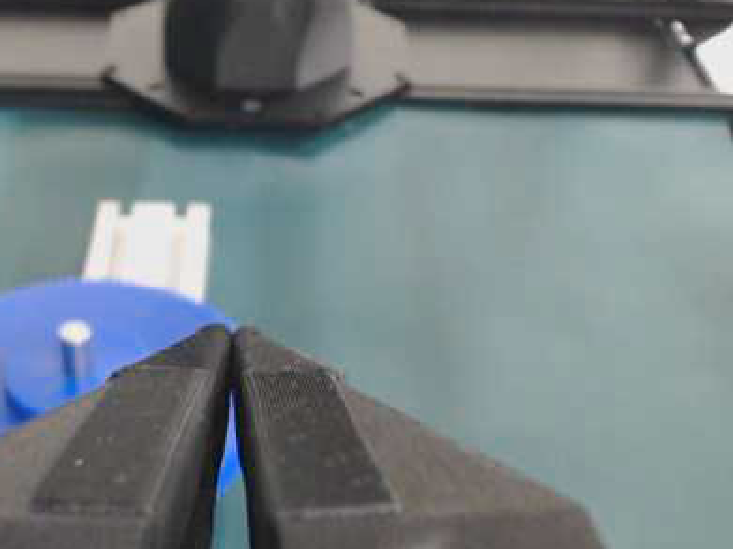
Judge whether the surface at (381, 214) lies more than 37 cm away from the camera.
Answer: Yes
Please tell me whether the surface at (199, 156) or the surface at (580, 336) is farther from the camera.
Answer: surface at (199, 156)
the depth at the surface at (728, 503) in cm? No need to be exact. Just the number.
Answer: 49
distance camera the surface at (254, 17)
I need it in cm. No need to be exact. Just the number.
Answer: 73
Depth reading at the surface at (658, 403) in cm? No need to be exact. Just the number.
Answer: 54
